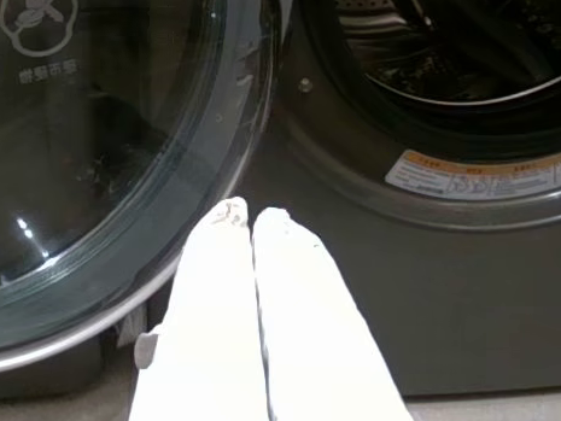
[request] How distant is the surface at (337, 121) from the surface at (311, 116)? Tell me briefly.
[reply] roughly 0.028m
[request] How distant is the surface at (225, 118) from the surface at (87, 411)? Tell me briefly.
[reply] roughly 0.470m
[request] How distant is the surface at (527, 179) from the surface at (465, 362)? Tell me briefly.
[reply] roughly 0.240m
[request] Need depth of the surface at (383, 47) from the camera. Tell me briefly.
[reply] That's 1.220m.
